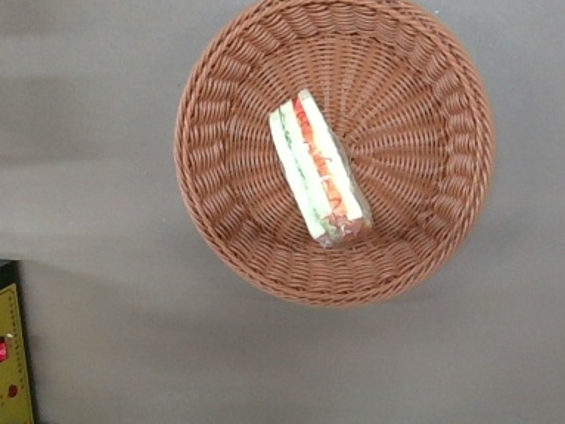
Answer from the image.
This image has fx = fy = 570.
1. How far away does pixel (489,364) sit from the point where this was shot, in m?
0.603 m.
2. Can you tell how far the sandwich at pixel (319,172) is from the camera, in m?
0.487 m.
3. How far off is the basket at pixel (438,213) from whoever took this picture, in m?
0.551 m.
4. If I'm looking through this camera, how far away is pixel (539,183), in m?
0.560 m.
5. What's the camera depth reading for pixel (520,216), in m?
0.568 m.
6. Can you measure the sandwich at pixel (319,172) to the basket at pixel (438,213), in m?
0.141 m.
